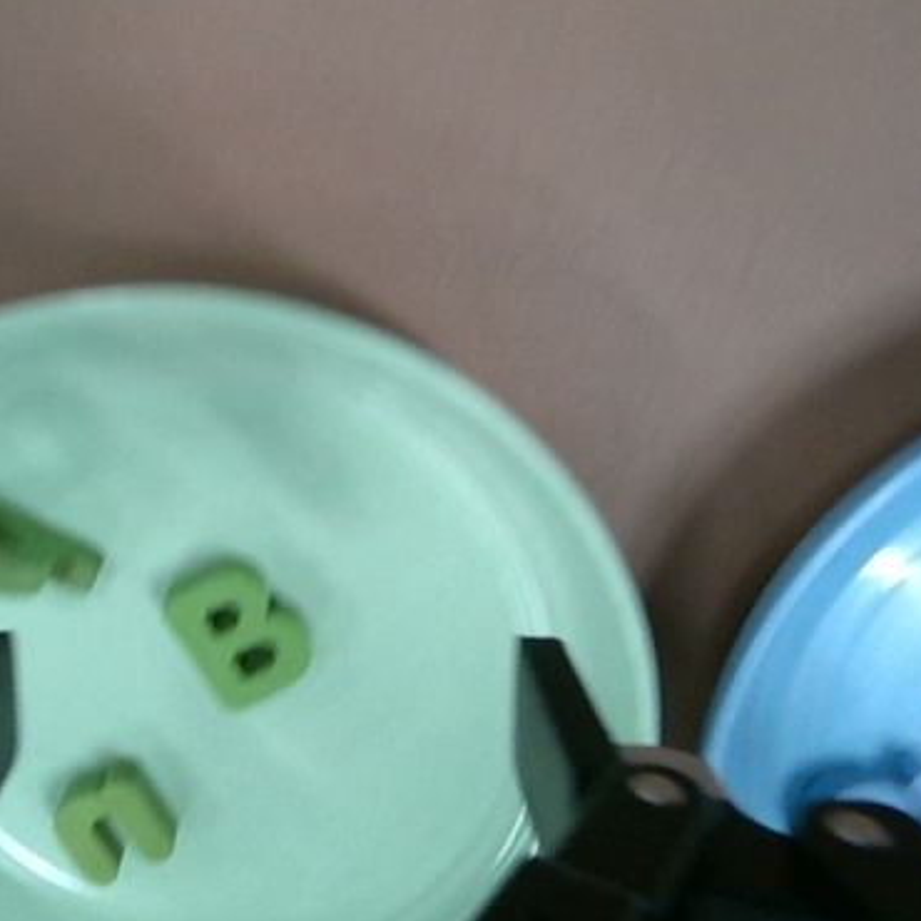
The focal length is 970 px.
| sensor-to-pale green plate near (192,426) distance (m) | 0.199 |
| fingertips to the small green letter near (247,640) along approach axis (m) | 0.036 |
| left/right shift for the small green letter near (247,640) (m; count right as positive) | -0.006 |
| the pale green plate in-plane TCP correction (m; use signs: + is right and down) | -0.017, -0.041 |
